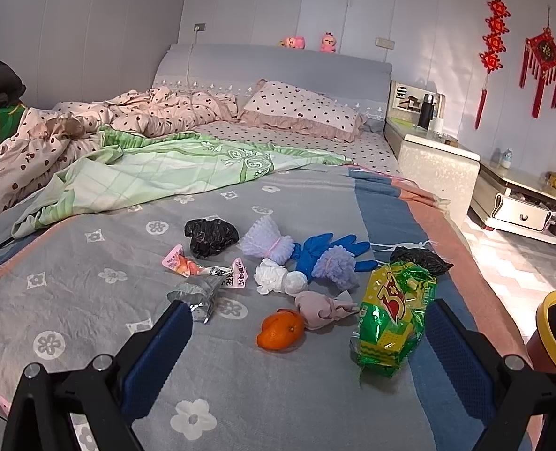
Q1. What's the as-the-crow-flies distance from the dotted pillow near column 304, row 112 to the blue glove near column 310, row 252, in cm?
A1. It comes to 145.2 cm.

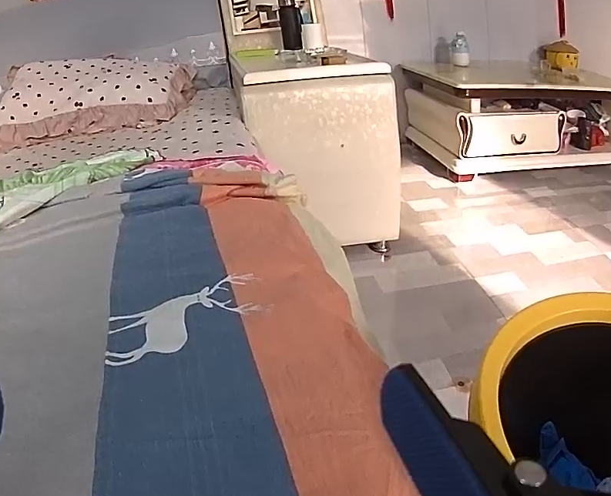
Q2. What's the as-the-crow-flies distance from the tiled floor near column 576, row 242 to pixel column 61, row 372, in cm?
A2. It comes to 172.9 cm.

